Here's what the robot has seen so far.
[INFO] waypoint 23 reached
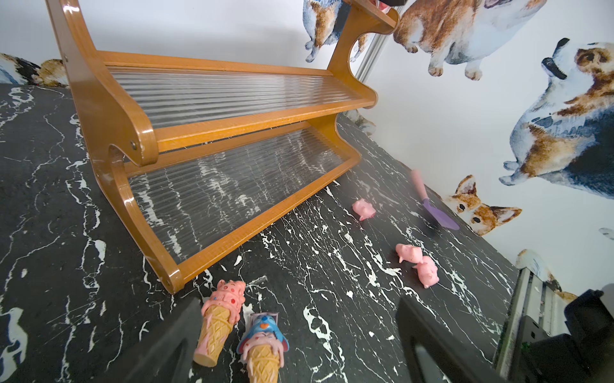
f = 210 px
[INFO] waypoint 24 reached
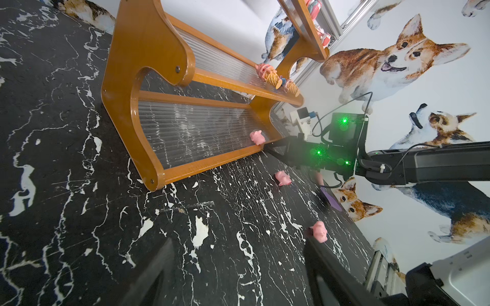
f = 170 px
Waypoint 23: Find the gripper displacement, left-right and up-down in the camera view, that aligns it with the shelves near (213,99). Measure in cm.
Slide 9.6 cm left and 6.2 cm up.
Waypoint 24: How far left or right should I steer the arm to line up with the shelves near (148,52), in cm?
Looks like 10.2 cm left.
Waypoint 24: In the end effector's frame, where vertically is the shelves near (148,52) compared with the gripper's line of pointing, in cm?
9.2 cm up.
